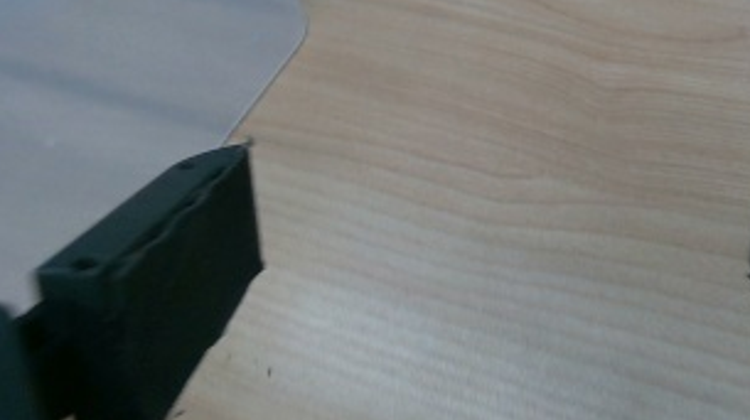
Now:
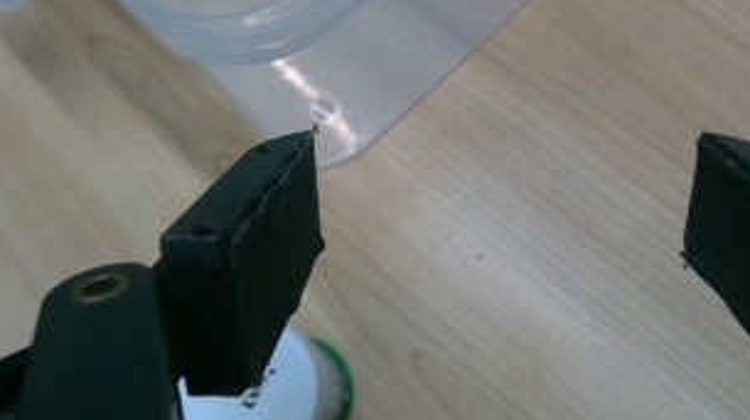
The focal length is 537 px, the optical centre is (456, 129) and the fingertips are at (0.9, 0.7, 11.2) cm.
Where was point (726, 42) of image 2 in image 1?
[500, 35]
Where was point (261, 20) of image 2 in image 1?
out of view
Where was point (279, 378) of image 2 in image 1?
out of view
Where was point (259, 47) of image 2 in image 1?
out of view
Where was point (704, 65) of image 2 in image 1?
[483, 62]
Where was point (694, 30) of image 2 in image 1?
[465, 35]
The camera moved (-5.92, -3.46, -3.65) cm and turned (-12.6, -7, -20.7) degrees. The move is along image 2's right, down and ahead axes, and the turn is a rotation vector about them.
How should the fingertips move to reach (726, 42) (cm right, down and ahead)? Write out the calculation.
Same point in image 1: (500, 35)
Lens distortion: small
Without the rotation = (500, 35) rotated by (12.6, 7, 20.7) degrees = (626, -58)
Shift in x = 626 − 726 = -100 px
Pixels from centre = 626 − 456 = 170 px
Depth = (focal length × move right − pixels from centre × move ahead) ÷ shift = (537 × (-5.92) − 170 × (-3.65)) ÷ (-100) = (-3179.04 − (-620.5)) ÷ (-100) = -2558.54 ÷ (-100) = 25.6 cm
Right of the camera = (x − centre x) × depth ÷ focal length = (726 − 456) × 25.6 ÷ 537 = 12.9 cm
Down from the camera = (y − centre y) × depth ÷ focal length = (42 − 129) × 25.6 ÷ 537 = -4.1 cm
From the fingertips = (right, down, depth) − fingertips = (12.9, -4.1, 25.6) − (0.9, 0.7, 11.2) = (12.0, -4.8, 14.4) cm
Between the fingers? no
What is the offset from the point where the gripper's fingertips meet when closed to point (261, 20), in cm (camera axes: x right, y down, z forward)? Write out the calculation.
Same point in image 1: out of view, so can't triangulate
Depth by eye ≈ 14.0 cm
Right of the camera = (x − centre x) × depth ÷ focal length = (261 − 456) × 14.0 ÷ 537 = -5.1 cm
Down from the camera = (y − centre y) × depth ÷ focal length = (20 − 129) × 14.0 ÷ 537 = -2.8 cm
From the fingertips = (right, down, depth) − fingertips = (-5.1, -2.8, 14.0) − (0.9, 0.7, 11.2) = (-6.0, -3.5, 2.8) cm
Between the fingers? no
